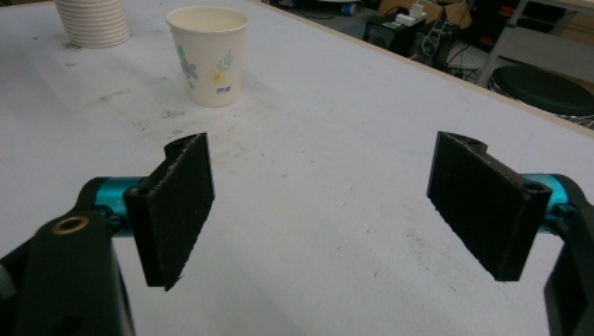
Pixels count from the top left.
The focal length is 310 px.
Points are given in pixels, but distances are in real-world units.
line length the spot at pixel column 460, row 265 to the spot at pixel column 345, row 186:
9.9 cm
distance from camera to the spot at pixel column 58, row 34:
40.3 cm
farther target (the spot at pixel column 433, row 25, the spot at pixel column 345, row 186):
The spot at pixel column 433, row 25
Euclidean distance the spot at pixel column 128, row 79 to the spot at pixel column 163, row 228:
32.6 cm
Euclidean the spot at pixel column 433, row 25–the spot at pixel column 502, row 17:
105.3 cm
camera range to the spot at pixel column 163, row 228:
7.6 cm
more distant of the spot at pixel column 502, row 17 / the spot at pixel column 128, row 79:
The spot at pixel column 502, row 17
